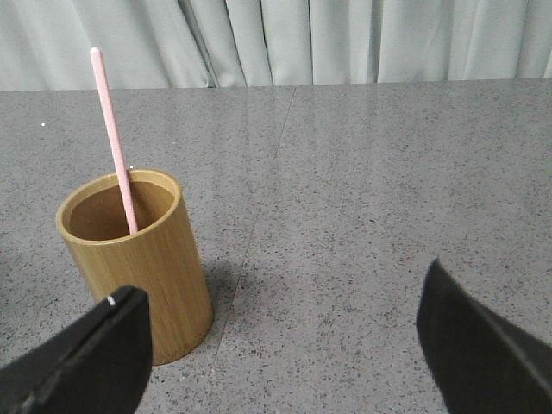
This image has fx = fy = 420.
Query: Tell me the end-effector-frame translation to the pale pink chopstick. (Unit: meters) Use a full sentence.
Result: For the tool tip to get to the pale pink chopstick, move it 0.126 m to the left, 0.057 m up and 0.210 m forward.
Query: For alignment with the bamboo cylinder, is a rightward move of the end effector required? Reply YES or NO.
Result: NO.
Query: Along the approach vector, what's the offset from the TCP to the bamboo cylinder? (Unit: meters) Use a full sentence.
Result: Along where the gripper points, the separation between its tips and the bamboo cylinder is 0.145 m.
